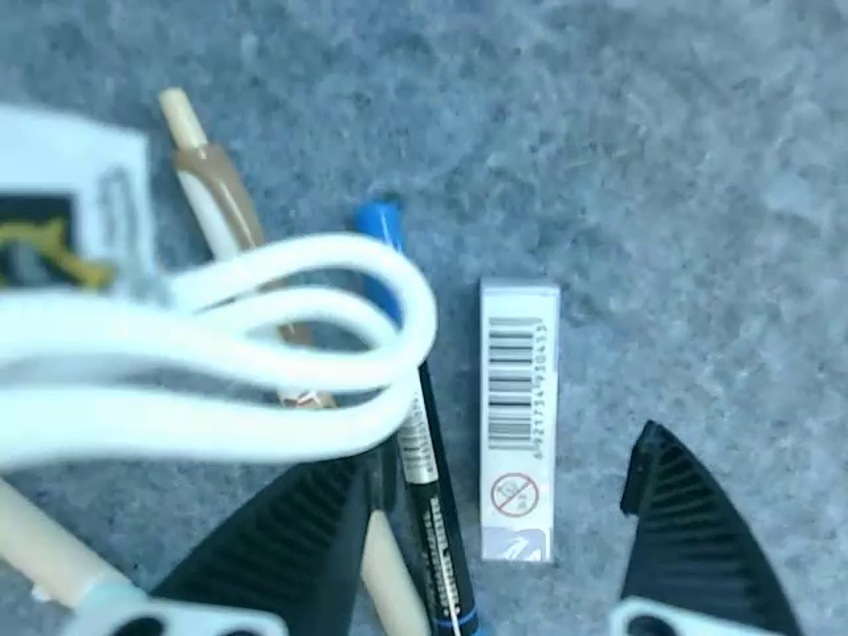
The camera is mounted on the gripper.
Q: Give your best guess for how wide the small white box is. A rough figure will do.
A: 16 mm.
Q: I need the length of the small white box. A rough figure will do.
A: 62 mm.
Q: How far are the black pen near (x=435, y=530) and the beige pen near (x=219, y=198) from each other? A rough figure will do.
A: 87 mm.
